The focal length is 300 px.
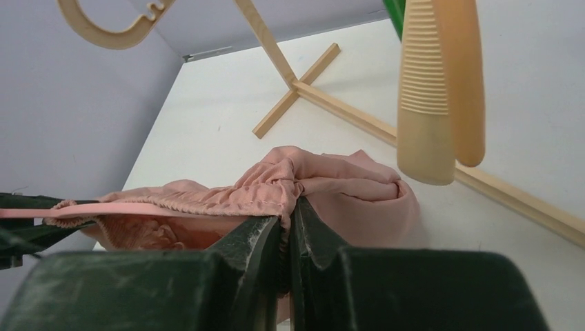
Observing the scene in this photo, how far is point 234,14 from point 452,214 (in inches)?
28.08

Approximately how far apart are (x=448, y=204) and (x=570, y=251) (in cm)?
13.7

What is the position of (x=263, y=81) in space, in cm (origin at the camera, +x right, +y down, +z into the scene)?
(-6.7, -20.6, 73.9)

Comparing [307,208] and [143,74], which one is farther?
[143,74]

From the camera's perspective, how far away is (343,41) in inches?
26.71

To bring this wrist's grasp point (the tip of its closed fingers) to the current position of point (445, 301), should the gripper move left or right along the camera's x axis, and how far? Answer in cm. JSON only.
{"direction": "right", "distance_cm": 1.8}

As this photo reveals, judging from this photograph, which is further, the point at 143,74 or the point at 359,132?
the point at 143,74

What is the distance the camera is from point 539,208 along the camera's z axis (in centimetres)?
37.7

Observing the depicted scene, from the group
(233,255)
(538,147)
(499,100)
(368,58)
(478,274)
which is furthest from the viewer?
(368,58)

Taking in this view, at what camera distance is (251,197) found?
0.132m

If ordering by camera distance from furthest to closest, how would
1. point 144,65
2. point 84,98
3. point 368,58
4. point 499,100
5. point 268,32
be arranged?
1. point 144,65
2. point 84,98
3. point 368,58
4. point 268,32
5. point 499,100

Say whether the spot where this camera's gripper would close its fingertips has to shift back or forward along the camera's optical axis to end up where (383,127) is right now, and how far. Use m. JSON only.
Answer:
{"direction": "forward", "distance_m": 0.334}

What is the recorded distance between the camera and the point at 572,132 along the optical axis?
1.316 ft

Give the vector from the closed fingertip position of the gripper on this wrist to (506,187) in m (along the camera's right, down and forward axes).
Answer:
(0.293, 0.013, 0.247)

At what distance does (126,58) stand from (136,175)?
13.31 inches

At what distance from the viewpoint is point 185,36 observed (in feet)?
2.988

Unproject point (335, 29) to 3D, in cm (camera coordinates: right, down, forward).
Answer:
(10.9, -32.2, 71.0)

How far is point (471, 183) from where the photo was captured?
425mm

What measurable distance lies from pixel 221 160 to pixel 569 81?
0.623 metres

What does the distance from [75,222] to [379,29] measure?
2.118 ft

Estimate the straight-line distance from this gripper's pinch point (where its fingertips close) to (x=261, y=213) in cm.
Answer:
3.9

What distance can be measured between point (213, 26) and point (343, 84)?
0.466m

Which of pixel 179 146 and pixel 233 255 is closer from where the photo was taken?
pixel 233 255

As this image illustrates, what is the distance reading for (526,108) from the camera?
0.441 metres

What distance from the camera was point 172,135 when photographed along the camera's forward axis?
797mm

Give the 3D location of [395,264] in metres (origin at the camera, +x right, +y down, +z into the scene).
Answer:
(0.012, 0.011, 0.033)

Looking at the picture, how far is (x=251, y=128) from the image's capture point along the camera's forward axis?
67.6 cm
